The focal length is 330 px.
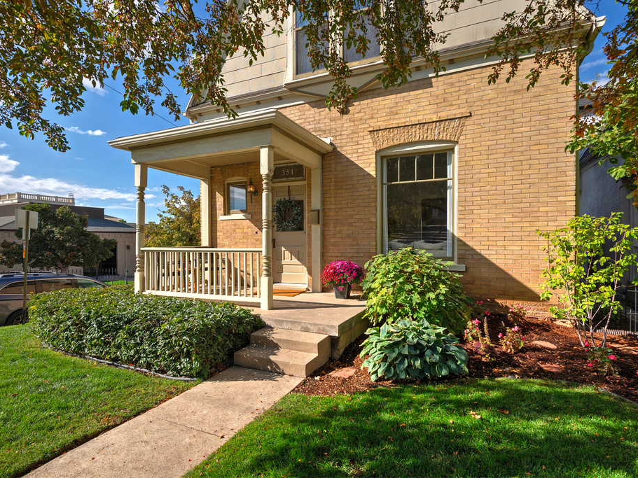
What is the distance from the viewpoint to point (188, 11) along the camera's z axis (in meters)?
3.88

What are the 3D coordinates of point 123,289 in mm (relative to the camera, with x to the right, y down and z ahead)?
(-4096, 1058, 6967)

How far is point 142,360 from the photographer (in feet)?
14.0

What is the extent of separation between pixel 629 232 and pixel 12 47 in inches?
319

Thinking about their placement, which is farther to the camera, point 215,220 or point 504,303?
point 215,220

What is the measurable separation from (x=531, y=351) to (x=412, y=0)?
4.71 metres

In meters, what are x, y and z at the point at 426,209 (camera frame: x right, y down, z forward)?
(2.15, -0.59, 6.56)

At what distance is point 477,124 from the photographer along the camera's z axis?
6.04m

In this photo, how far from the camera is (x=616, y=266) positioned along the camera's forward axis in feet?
13.9

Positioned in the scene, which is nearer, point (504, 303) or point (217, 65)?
point (217, 65)

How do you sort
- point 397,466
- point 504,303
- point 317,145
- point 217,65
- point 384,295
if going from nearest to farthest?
point 397,466 → point 217,65 → point 384,295 → point 504,303 → point 317,145

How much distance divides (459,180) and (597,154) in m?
2.57

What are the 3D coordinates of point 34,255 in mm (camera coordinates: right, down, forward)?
(-15582, 881, 18277)

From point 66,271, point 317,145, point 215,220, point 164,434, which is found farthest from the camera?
point 66,271

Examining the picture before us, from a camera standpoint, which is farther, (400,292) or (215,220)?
(215,220)

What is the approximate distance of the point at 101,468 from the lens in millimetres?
2458

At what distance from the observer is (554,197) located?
5497 millimetres

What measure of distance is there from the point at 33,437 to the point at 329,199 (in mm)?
5701

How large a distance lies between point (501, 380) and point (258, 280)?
379 centimetres

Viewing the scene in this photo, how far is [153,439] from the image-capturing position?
9.29ft

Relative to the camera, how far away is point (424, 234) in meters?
6.56

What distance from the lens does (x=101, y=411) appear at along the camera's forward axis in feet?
10.7

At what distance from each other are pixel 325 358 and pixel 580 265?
403cm
